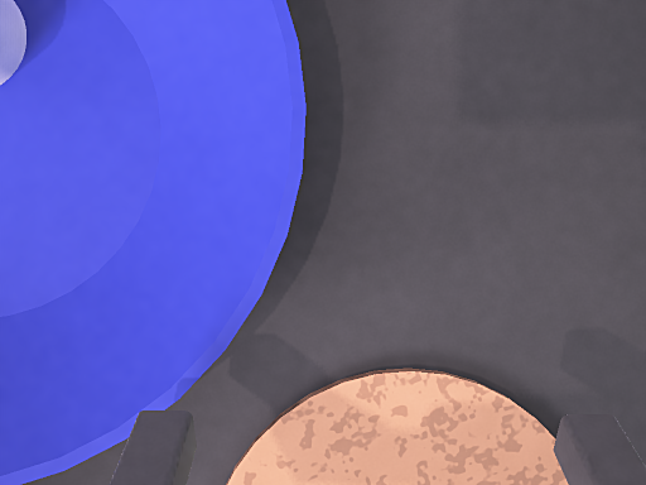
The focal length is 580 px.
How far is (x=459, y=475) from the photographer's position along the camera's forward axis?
0.15 metres

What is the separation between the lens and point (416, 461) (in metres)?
0.15

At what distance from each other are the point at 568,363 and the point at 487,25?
0.09 metres

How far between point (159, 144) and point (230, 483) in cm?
8.7

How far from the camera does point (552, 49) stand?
15.5 cm

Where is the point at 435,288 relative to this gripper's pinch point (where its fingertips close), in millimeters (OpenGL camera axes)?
(19, 25, -38)

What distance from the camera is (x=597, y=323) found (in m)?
0.15

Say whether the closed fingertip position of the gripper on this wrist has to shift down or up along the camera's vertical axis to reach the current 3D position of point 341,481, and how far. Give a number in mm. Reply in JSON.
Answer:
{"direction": "down", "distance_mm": 23}

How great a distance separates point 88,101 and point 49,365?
0.212ft

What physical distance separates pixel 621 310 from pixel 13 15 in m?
0.17

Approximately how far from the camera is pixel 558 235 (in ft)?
0.51

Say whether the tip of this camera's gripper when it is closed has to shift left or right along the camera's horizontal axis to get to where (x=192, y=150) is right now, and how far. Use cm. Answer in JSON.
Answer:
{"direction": "left", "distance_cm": 4.2}

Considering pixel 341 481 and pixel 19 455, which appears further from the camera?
pixel 341 481

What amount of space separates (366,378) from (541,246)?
5.8 cm

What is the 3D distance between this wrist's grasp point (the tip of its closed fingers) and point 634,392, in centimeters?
8.4

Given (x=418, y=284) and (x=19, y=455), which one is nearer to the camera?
(x=19, y=455)

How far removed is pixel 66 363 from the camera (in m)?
0.14

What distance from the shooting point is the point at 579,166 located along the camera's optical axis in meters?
0.16

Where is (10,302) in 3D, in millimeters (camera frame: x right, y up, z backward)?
(-77, -15, -143)

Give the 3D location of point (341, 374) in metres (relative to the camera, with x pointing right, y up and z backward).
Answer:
(0.005, -0.034, -0.151)

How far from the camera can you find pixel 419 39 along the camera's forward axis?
0.503 ft

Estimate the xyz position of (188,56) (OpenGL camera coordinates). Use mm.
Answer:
(-33, 45, -141)

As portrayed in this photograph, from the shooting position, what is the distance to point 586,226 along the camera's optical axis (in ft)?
0.51
